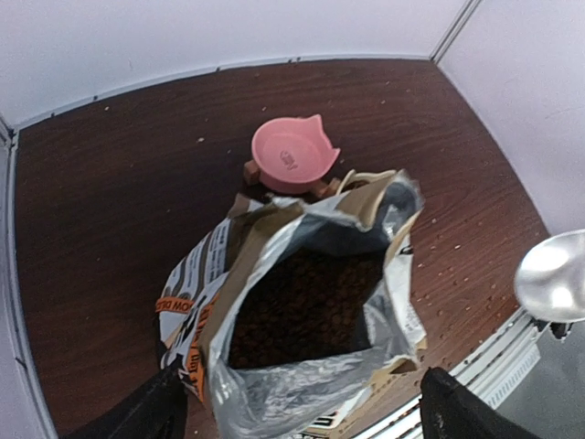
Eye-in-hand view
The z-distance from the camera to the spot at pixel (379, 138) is 59.5 cm.
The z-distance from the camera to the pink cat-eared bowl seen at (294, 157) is 49.3 cm.
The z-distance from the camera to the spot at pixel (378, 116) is 62.4 cm.
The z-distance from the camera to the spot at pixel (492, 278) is 52.8 cm.
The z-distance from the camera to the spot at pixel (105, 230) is 39.8 cm.
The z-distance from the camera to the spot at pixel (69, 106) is 46.8 cm.
